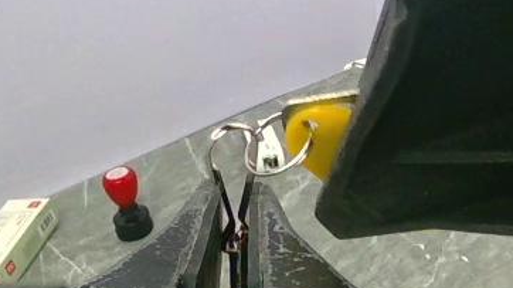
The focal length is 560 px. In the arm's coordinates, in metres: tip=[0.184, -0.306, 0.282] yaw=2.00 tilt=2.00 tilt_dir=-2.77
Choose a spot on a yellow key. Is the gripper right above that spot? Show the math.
Yellow key: at (328, 112)
Going straight down, the gripper lands: below the picture
Offset right in the picture ≈ 0.017 m
Offset up in the picture ≈ -0.012 m (as if seen from straight overhead; perspective puts the point's pixel above the landing spot)
Picture right, in the arm's axes = (cos(yaw), sin(yaw)) = (cos(2.00), sin(2.00)) = (-0.416, 0.909)
Picture up, in the arm's axes = (-sin(yaw), cos(yaw)) = (-0.909, -0.416)
Move = offset right · picture right + offset up · picture up = 0.017 · (-0.416, 0.909) + (-0.012) · (-0.909, -0.416) = (0.004, 0.020) m
Target = tip + move = (0.184, -0.306) + (0.004, 0.020) = (0.188, -0.286) m
Length of the move = √(0.004² + 0.020²) = 0.02040 m
Lined up (within 0.02 m)? 0.02040 ≥ 0.02, so no
